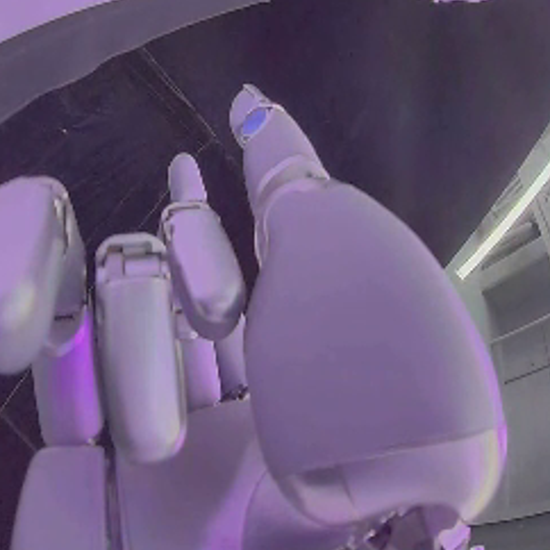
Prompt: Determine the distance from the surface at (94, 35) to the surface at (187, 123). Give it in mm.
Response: Around 617 millimetres.

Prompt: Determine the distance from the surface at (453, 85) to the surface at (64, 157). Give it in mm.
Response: Around 1207 millimetres.

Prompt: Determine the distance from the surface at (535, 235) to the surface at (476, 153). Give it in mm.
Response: Around 2220 millimetres.

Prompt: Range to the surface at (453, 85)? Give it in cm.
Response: Around 85.1 centimetres.

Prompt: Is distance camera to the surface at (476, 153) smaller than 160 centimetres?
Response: Yes.

